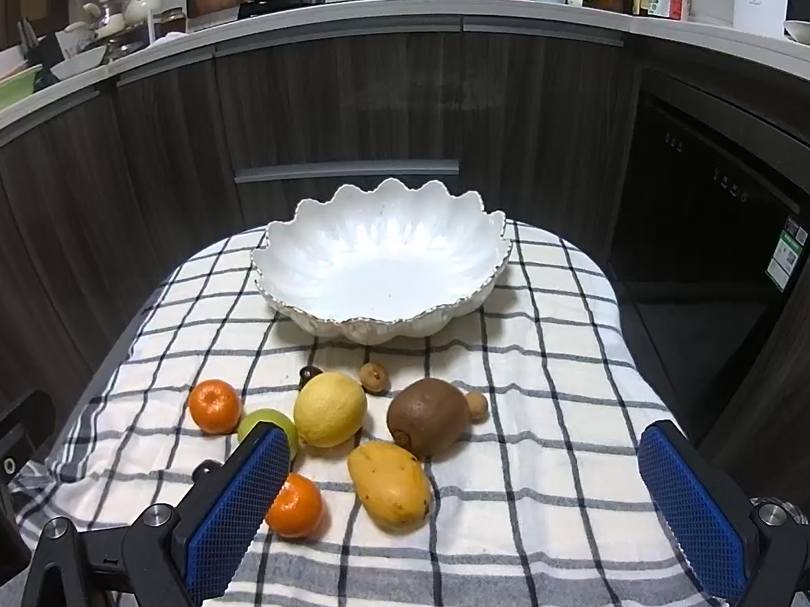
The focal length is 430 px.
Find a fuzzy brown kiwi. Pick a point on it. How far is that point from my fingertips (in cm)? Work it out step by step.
Where the fingertips would meet: at (467, 416), depth ~ 12.9 cm
Fuzzy brown kiwi: at (428, 417), depth ~ 29.3 cm
Ahead = object depth - fingertip depth = 29.3 - 12.9 = 16.4 cm
Right of the fingertips ~ -2.7 cm
Down from the fingertips ~ 4.7 cm
Total distance = sqrt(ahead**2 + right**2 + down**2) = sqrt(16.4**2 + (-2.7)**2 + 4.7**2) = 17.3 cm
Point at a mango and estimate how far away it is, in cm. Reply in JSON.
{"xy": [390, 485], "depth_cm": 25.5}
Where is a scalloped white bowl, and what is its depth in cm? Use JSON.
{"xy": [382, 268], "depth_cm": 51.0}
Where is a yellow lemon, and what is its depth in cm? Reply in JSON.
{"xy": [330, 410], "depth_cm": 29.1}
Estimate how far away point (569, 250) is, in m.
0.556
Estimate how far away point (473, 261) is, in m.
0.495
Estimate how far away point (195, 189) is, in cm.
96.2
